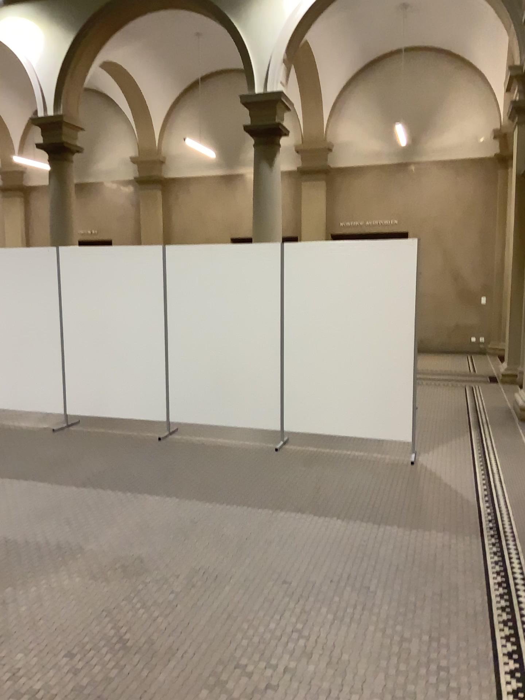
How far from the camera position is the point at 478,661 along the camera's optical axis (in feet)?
7.86

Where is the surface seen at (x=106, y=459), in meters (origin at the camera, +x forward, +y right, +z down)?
(4.84, -1.28, 0.97)

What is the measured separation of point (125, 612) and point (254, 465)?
210cm

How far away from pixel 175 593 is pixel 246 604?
375mm

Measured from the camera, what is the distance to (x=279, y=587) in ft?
9.84

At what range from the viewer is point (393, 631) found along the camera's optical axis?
260 centimetres

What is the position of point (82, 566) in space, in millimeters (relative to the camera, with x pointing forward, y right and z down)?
(3217, -989, 1233)

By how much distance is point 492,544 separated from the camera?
3.47 metres

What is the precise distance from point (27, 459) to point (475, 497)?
351 centimetres

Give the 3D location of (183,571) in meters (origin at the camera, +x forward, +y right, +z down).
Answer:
(3.16, -0.42, 1.24)

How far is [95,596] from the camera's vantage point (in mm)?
2916

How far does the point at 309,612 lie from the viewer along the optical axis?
277cm

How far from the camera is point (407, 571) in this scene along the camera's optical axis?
10.4 ft

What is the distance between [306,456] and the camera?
4.93 metres

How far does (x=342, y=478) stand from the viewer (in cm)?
450
